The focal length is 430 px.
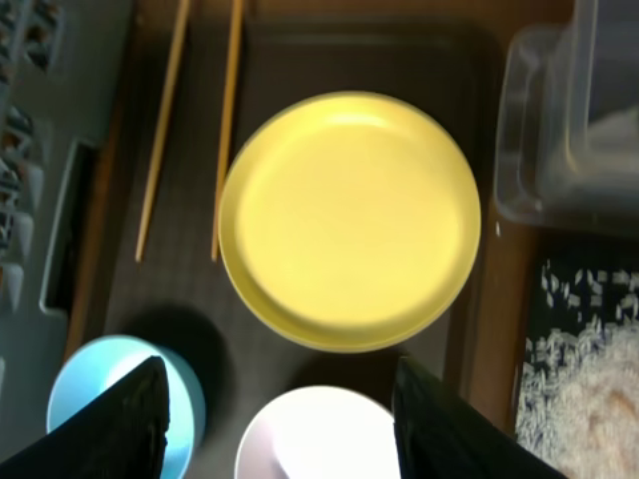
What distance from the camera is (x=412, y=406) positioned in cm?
7.8

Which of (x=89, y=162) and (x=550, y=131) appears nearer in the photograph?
(x=550, y=131)

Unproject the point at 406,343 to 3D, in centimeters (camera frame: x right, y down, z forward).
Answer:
(6.0, 7.3, 30.9)

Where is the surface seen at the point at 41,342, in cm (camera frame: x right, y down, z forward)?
(-22.8, 8.5, 33.2)

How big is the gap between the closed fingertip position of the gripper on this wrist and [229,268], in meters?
0.233

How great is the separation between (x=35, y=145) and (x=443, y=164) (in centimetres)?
30.7

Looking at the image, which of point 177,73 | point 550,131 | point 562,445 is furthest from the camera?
point 177,73

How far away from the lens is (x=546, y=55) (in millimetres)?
318

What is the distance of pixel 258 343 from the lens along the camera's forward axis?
0.326m

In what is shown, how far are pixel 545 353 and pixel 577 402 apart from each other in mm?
33

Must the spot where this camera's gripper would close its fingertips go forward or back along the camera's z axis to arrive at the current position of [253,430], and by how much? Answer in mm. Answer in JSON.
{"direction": "forward", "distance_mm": 184}

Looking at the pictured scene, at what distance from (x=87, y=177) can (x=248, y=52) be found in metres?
0.180

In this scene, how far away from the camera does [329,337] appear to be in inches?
12.22

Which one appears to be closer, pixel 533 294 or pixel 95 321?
pixel 533 294

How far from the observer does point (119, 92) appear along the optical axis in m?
0.379

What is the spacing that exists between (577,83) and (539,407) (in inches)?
7.81

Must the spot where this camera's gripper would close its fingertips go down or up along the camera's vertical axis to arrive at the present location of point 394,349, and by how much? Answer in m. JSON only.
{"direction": "down", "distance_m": 0.043}

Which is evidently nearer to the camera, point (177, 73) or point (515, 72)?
point (515, 72)

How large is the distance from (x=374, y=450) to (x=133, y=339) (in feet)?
0.599

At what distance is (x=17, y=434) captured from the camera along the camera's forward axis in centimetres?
31.9

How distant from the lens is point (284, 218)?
13.17 inches

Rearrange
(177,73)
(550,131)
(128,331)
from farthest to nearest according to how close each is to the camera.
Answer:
(177,73) > (128,331) > (550,131)

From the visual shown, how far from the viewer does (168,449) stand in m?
0.317

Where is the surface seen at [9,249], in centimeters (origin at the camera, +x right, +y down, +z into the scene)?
(-23.2, 0.8, 30.1)

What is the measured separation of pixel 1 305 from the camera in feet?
0.972

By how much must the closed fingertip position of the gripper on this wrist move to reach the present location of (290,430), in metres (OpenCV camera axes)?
(-0.011, 0.101, 0.210)

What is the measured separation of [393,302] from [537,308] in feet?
0.304
